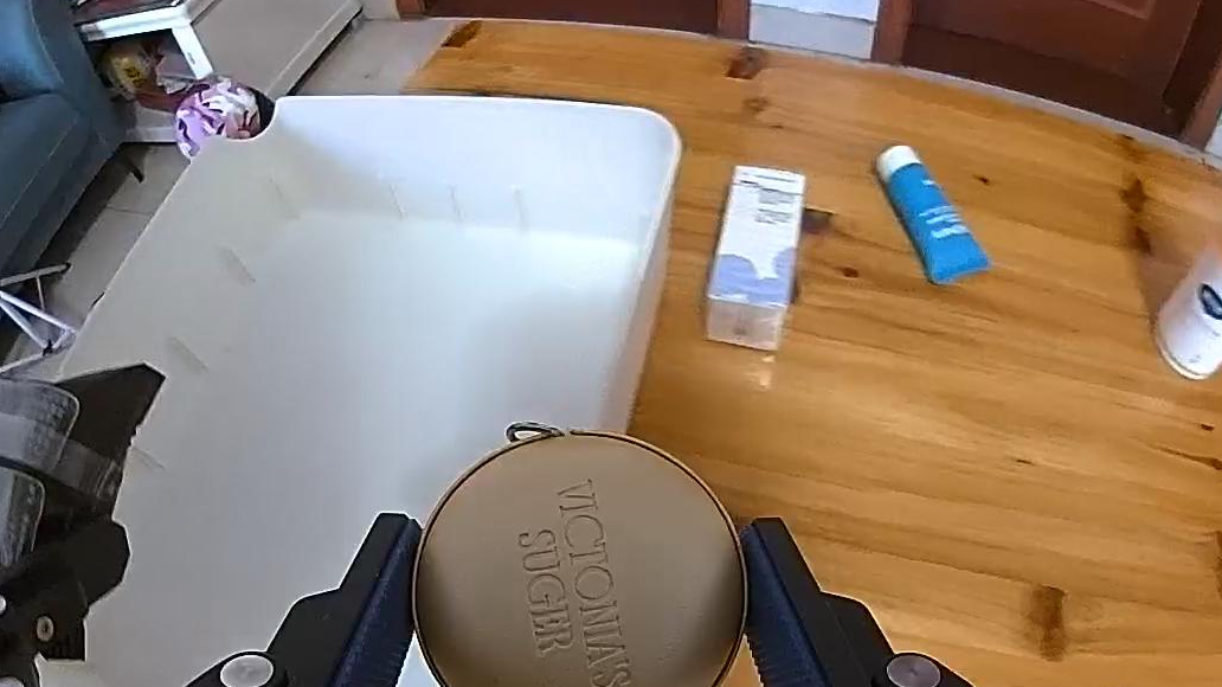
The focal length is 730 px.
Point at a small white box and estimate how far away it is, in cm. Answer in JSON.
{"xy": [757, 257], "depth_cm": 31.4}
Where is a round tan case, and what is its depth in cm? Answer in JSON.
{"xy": [579, 595], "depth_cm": 10.5}
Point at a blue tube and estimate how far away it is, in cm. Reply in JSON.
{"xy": [932, 230], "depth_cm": 33.7}
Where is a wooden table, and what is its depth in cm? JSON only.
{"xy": [985, 488], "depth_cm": 27.6}
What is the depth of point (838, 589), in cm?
26.4
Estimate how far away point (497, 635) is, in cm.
10.3
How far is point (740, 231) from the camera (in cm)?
32.3
